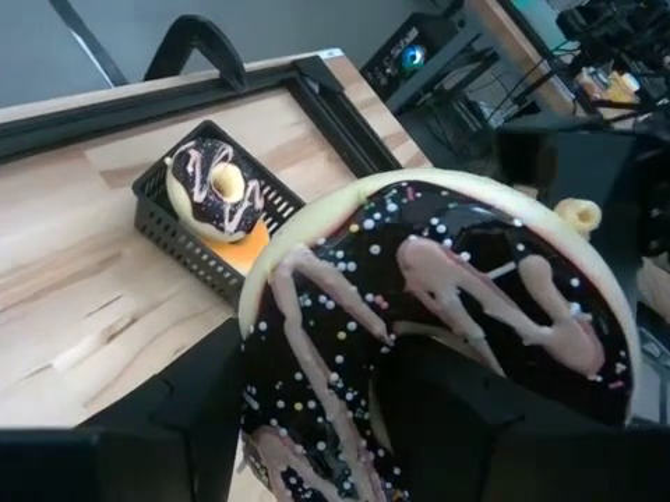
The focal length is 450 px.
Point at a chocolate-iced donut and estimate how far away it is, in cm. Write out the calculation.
Pixel: (214, 186)
Opposite edges: (174, 151), (252, 229)
Span in pixels = √((252 − 174)² + (229 − 151)²) = 110 px
Real span ≈ 8.1 cm
Distance = focal length × real span ÷ span in pixels = 450 × 8.1 ÷ 110 = 33.1 cm
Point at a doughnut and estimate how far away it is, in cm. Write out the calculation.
Pixel: (425, 255)
Opposite edges: (245, 388), (604, 263)
Span in pixels = √((604 − 245)² + (388 − 263)²) = 380 px
Real span ≈ 6.8 cm
Distance = focal length × real span ÷ span in pixels = 450 × 6.8 ÷ 380 = 8.1 cm
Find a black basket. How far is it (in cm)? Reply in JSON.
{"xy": [158, 223], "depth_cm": 33.9}
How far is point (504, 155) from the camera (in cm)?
17.2
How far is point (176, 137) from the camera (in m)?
0.429
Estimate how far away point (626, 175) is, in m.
0.122
